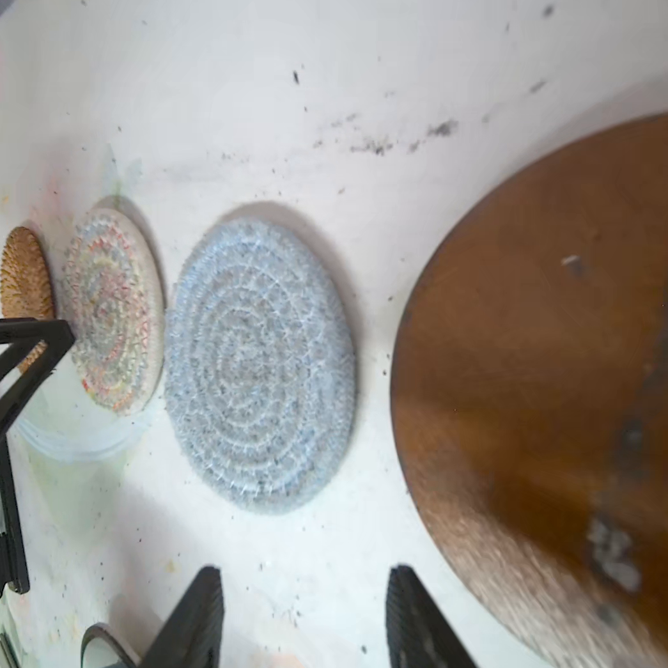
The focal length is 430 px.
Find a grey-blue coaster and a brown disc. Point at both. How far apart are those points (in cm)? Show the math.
Grey-blue coaster: pixel (261, 390), depth ≈ 16.1 cm
Brown disc: pixel (662, 371), depth ≈ 8.0 cm
Gap across the image ≈ 8.3 cm
Depth gap = 16.1 - 8.0 = 8.1 cm
Distance = √(gap across the image² + depth gap²) = √(8.3² + 8.1²) = 11.6 cm
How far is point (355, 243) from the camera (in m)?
0.134
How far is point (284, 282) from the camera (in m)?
0.149
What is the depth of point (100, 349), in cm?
24.7
